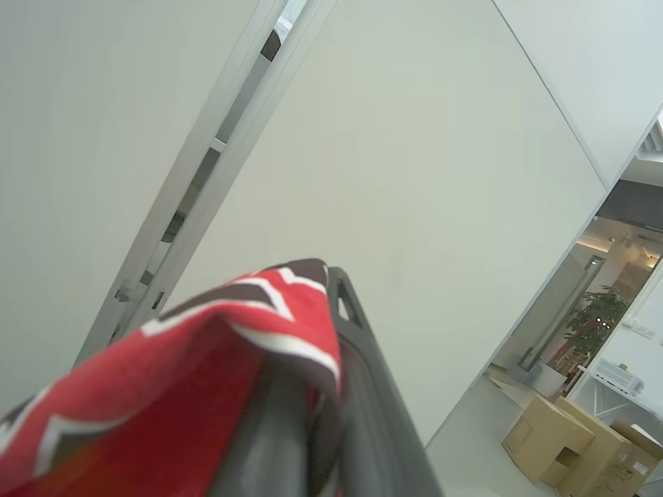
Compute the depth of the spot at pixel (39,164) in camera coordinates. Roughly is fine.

Looks like 41 cm.

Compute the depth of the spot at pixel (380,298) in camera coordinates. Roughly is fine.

Looks like 77 cm.

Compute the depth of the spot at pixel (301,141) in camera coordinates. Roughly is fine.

Looks like 56 cm.

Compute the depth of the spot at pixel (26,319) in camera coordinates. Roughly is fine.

Looks like 46 cm.

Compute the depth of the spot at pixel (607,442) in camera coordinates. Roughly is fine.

Looks like 187 cm.

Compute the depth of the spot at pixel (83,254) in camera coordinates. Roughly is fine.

Looks like 47 cm.

